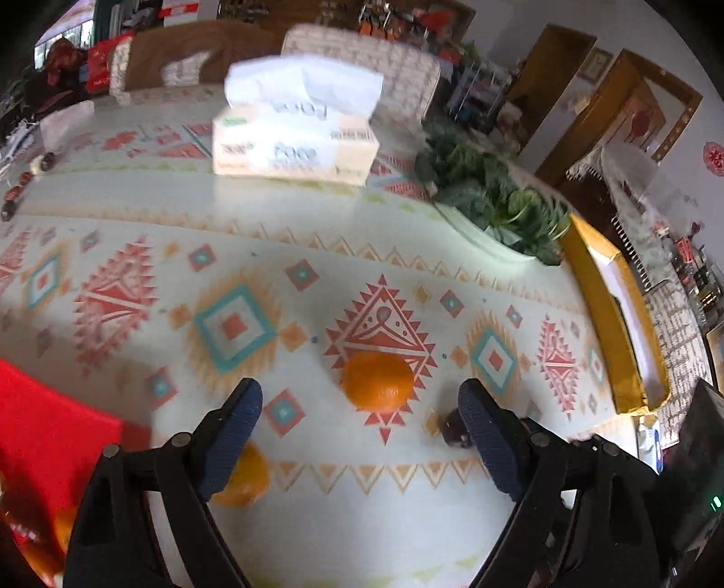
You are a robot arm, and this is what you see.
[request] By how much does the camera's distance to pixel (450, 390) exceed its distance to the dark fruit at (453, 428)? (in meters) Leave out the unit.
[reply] 0.028
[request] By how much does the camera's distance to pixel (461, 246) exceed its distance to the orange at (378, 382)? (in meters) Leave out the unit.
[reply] 0.124
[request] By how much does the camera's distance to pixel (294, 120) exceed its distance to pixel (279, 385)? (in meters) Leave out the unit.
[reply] 0.039
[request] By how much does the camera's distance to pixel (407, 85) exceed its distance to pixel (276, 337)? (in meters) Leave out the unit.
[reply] 0.387
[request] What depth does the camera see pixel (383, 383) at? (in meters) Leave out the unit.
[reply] 0.123
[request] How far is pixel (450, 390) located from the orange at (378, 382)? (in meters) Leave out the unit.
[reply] 0.070
